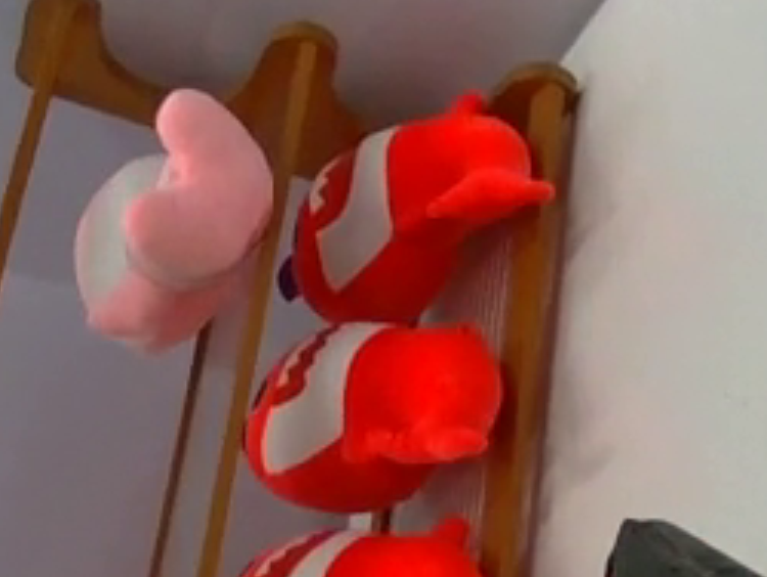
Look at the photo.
**Question:** I'd like to know the width of the pink pig at x=170, y=234. (in mm) Just the number.
**Answer:** 140

**Question:** Could you estimate how far the pink pig at x=170, y=234 is from the camera, in mm? Just the number.
**Answer:** 604

